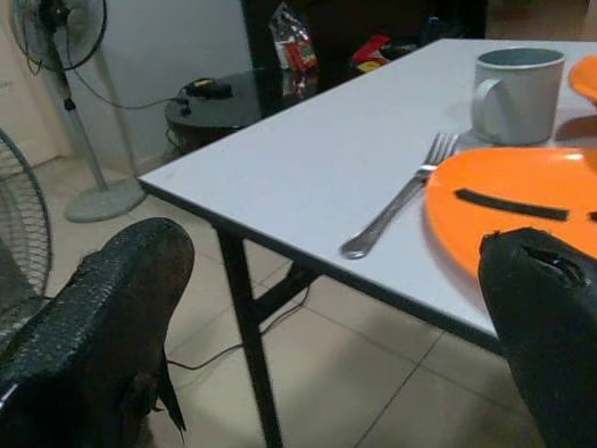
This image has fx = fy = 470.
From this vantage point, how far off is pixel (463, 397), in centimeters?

94.3

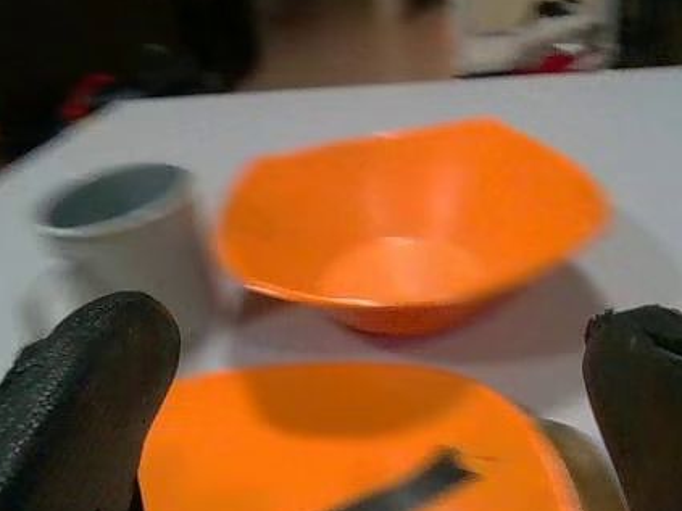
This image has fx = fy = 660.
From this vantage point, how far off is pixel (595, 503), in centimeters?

21.7

